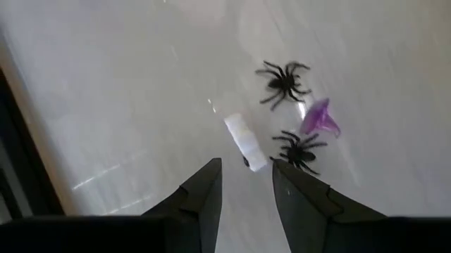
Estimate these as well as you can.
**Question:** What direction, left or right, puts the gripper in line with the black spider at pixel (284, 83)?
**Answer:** Right

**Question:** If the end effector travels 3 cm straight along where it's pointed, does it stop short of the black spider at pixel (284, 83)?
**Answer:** Yes

